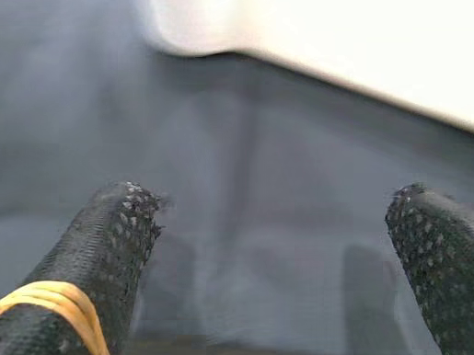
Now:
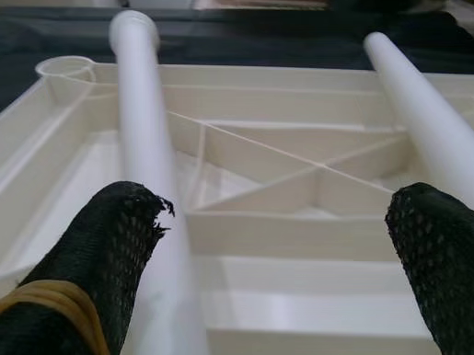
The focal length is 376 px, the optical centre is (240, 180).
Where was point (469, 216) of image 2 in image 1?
on the gripper
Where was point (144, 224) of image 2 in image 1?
on the gripper
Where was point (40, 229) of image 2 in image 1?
out of view
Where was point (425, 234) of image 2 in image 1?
on the gripper
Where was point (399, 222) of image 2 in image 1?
on the gripper
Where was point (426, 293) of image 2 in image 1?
on the gripper
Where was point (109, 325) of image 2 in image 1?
on the gripper
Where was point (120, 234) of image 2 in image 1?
on the gripper
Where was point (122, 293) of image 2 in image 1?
on the gripper
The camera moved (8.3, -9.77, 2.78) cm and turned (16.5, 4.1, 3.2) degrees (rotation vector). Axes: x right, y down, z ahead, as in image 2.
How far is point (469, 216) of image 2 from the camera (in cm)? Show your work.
In image 1: it moves with the camera, so can't triangulate
Estimated depth ≈ 7.7 cm
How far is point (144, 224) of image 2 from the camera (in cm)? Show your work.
In image 1: it moves with the camera, so can't triangulate
Estimated depth ≈ 8.8 cm
